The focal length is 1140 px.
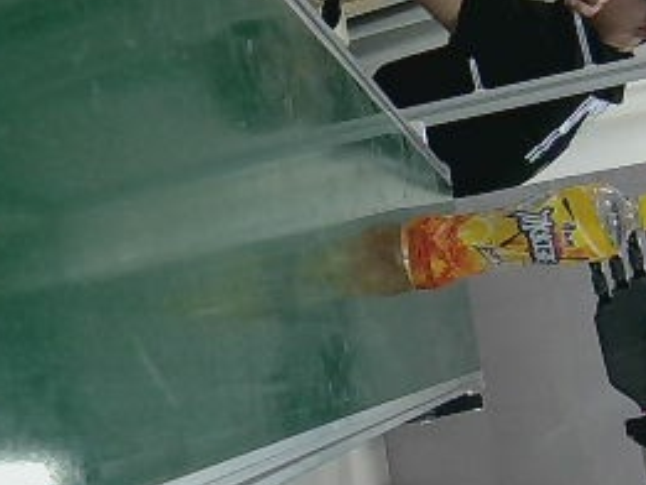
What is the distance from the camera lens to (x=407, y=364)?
910 mm

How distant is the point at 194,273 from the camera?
1.352ft

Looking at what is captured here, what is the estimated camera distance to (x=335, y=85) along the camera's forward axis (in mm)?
805

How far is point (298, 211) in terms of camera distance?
608mm

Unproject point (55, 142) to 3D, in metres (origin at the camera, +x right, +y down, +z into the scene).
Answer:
(-0.073, -0.027, 0.315)

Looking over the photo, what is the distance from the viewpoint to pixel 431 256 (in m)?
1.070

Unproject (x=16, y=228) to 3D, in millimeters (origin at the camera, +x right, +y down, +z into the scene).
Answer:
(-76, -3, 281)

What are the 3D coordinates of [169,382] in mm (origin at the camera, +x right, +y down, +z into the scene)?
(-50, 45, 367)

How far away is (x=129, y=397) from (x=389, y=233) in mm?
622

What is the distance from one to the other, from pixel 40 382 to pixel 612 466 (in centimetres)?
151.7

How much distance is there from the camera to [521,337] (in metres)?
1.719

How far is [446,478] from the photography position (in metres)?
1.752

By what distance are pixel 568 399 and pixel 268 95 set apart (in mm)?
1223

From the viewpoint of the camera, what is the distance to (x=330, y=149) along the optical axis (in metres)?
0.742

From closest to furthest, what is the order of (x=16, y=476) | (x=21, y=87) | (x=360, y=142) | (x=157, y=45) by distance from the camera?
1. (x=16, y=476)
2. (x=21, y=87)
3. (x=157, y=45)
4. (x=360, y=142)

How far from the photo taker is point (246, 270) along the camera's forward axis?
1.591ft

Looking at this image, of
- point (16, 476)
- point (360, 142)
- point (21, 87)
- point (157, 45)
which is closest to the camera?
point (16, 476)

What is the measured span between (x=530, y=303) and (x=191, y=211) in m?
1.349

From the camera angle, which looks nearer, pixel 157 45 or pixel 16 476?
pixel 16 476

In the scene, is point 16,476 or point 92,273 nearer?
point 16,476

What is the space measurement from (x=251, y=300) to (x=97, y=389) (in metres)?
0.176

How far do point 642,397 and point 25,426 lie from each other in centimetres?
123.2
